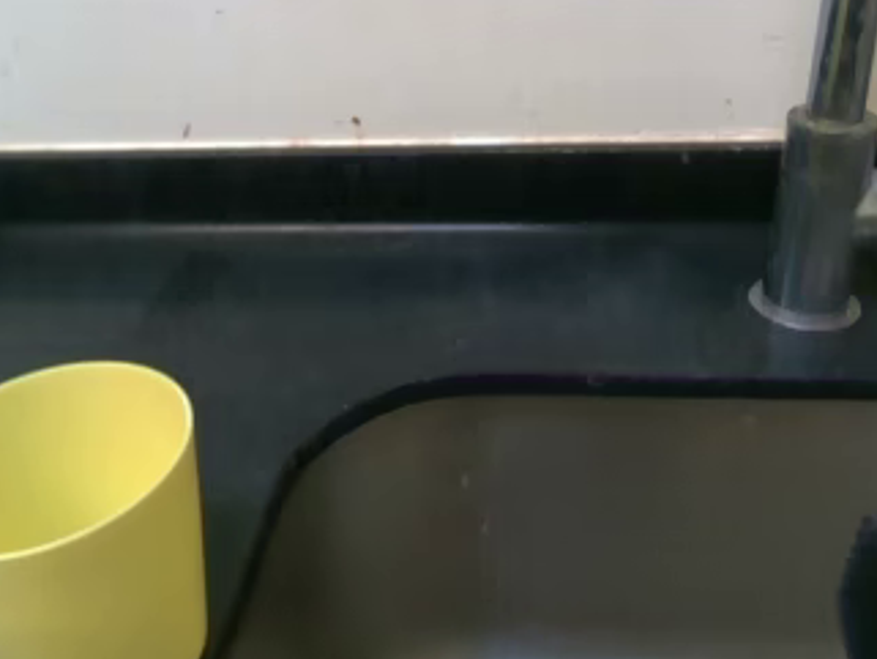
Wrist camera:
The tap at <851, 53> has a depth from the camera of 35.8 cm.
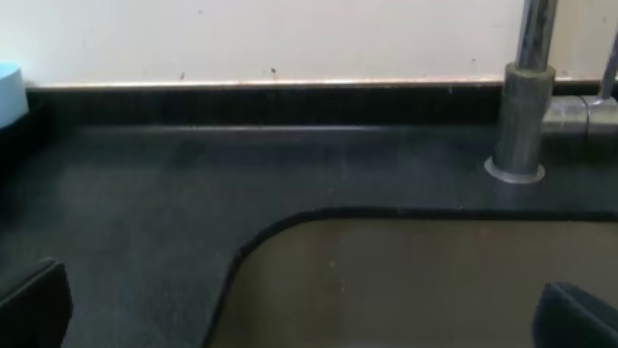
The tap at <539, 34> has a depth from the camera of 35.8 cm.
